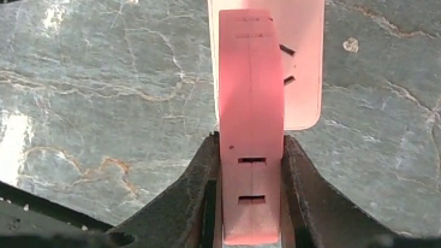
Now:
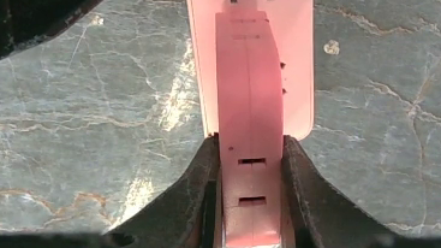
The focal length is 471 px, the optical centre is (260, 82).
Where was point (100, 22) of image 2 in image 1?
[136, 0]
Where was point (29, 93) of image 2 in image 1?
[70, 59]
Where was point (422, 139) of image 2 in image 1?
[440, 148]
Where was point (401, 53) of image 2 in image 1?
[422, 58]
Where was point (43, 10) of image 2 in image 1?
out of view
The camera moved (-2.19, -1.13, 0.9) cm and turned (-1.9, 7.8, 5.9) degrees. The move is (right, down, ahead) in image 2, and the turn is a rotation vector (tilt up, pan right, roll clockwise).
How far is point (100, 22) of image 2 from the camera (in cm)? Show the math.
In image 1: (136, 0)
Lens distortion: small
With the camera's turn undone = (136, 0) rotated by (1.9, -7.8, -5.9) degrees = (54, -3)
Parallax in x = 54 - 100 = -46 px
Pixels from centre = 54 - 260 = -206 px
Depth = (focal length * move right - pixels from centre * move ahead) / parallax = (471 * (-2.19) - (-206) * 0.9) / (-46) = (-1031.49 - (-185.4)) / (-46) = -846.09 / (-46) = 18.4 cm
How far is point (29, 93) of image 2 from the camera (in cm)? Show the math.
In image 1: (70, 59)
Lens distortion: small
With the camera's turn undone = (70, 59) rotated by (1.9, -7.8, -5.9) degrees = (-12, 66)
Parallax in x = -12 - 29 = -41 px
Pixels from centre = -12 - 260 = -272 px
Depth = (focal length * move right - pixels from centre * move ahead) / parallax = (471 * (-2.19) - (-272) * 0.9) / (-41) = (-1031.49 - (-244.8)) / (-41) = -786.69 / (-41) = 19.2 cm
